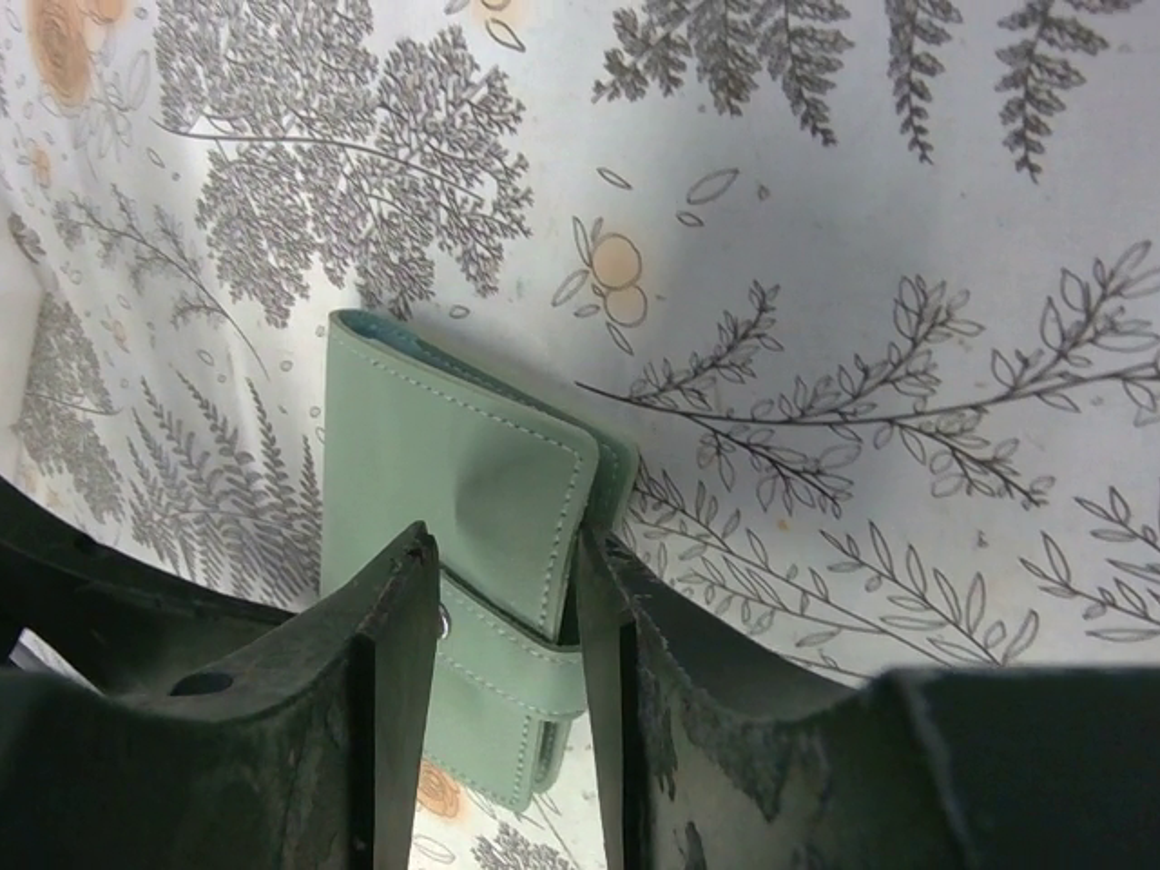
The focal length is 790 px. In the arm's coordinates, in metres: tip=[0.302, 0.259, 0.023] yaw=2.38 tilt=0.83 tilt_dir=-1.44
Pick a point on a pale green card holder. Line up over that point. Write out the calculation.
Pale green card holder: pixel (454, 454)
Spot straight below the gripper: (528, 528)
Gap right in the picture ≈ -0.019 m
Gap up in the picture ≈ 0.011 m
Picture right, in the arm's axes = (cos(yaw), sin(yaw)) = (cos(2.38), sin(2.38)) = (-0.724, 0.690)
Picture up, in the arm's axes = (-sin(yaw), cos(yaw)) = (-0.690, -0.724)
Move = gap right × picture right + gap up × picture up = -0.019 × (-0.724, 0.690) + 0.011 × (-0.690, -0.724) = (0.006, -0.021) m
New position = tip + move = (0.302, 0.259) + (0.006, -0.021) = (0.308, 0.238) m
Length of the move = √(0.006² + (-0.021)²) = 0.022 m
Lined up before moving (within 0.02 m)? 0.022 ≥ 0.02, so no
